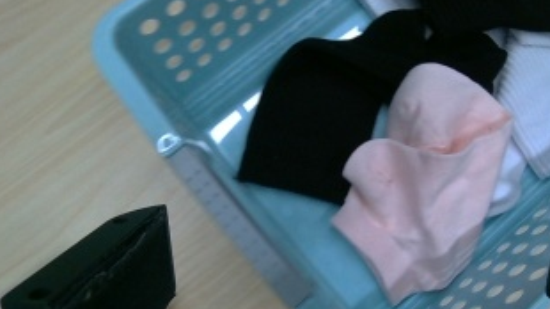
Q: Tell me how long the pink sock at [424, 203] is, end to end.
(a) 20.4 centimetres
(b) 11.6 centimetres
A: b
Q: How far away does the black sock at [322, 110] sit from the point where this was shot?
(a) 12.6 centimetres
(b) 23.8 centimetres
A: b
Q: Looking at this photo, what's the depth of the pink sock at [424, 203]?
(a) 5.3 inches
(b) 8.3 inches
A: b
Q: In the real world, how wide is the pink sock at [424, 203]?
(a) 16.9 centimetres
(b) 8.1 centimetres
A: b
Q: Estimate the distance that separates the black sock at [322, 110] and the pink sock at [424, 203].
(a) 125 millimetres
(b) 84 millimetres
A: b
